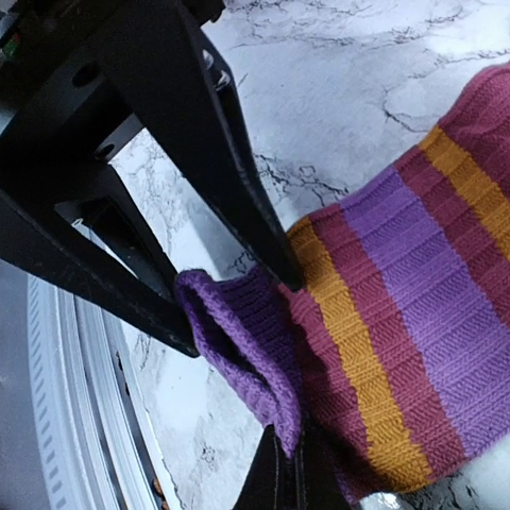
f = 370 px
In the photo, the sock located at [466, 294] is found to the right of the gripper.
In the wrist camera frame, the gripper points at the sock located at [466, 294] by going up.
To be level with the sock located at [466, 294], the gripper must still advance 10 millimetres.
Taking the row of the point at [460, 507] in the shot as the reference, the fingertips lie above it.
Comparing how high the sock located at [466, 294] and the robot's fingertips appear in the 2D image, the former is higher.
